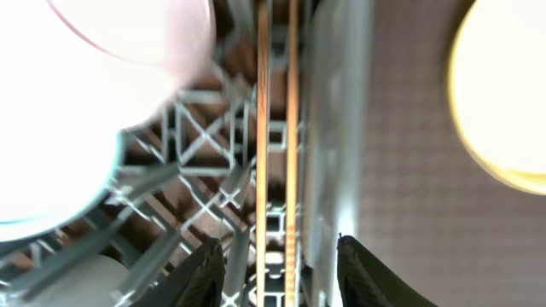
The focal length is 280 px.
How close are the fingertips to the chopsticks located at <292, 130>, distance-wise? No need to be exact. Write numbers in words. Answer: twelve centimetres
